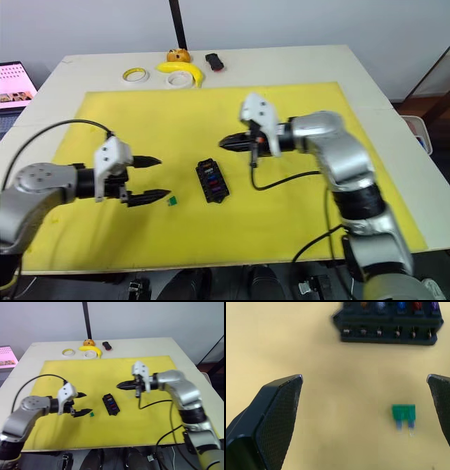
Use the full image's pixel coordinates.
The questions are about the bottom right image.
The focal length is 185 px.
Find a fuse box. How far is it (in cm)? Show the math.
Position in the image: (388, 317)
Opposite edges: (332, 315), (443, 319)
Size in pixels = sqrt((443 - 332)^2 + (319 - 315)^2) = 111 px
Physical size ≈ 10.3 cm
Depth = focal length * physical size / size in pixels = 185 * 10.3 / 111 = 17.2 cm
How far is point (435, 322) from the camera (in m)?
0.159
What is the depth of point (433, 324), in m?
0.160
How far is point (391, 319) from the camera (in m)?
0.160
